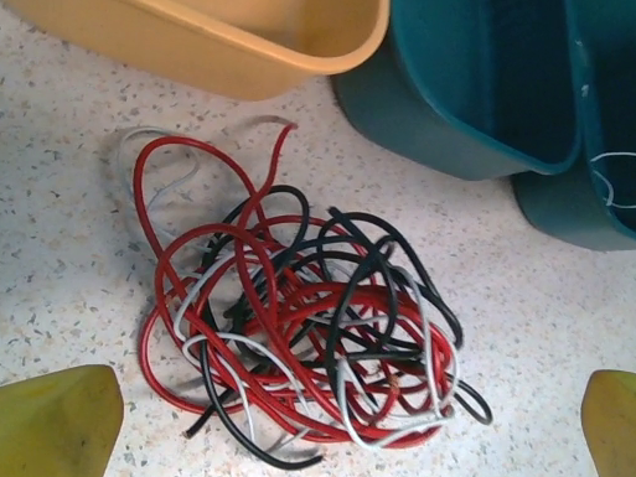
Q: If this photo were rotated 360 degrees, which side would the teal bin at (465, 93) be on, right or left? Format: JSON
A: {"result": "right"}
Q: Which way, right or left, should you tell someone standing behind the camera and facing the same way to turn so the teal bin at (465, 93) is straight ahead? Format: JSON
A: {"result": "right"}
